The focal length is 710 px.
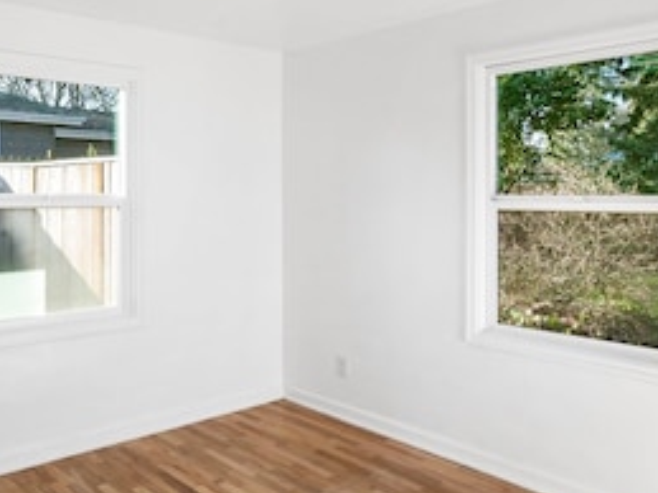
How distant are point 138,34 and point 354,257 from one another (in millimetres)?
1882

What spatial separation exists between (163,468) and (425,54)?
265 cm

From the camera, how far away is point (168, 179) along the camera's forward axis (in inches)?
167

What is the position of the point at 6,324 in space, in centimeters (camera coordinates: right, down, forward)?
(-171, 40, 356)

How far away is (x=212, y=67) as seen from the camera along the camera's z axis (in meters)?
4.43

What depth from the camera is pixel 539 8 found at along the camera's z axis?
3531 millimetres

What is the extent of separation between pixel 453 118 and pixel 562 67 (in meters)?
0.59

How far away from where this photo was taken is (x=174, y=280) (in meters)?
4.32

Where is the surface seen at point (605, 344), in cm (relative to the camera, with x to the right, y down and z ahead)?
(127, 45, 357)

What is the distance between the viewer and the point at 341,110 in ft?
14.7

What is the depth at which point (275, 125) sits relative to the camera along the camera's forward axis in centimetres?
487

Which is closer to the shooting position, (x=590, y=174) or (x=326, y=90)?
(x=590, y=174)

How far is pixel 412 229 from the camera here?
4.14 metres

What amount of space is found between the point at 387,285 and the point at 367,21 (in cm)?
154

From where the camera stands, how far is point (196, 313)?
4.46 meters

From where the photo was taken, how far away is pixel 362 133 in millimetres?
4366

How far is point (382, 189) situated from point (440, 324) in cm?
85

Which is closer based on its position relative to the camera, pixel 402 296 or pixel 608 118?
pixel 608 118

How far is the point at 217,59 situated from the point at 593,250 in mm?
2472

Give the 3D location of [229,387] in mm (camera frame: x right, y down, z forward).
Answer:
(-679, 919, 4677)

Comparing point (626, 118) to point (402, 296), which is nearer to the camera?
point (626, 118)
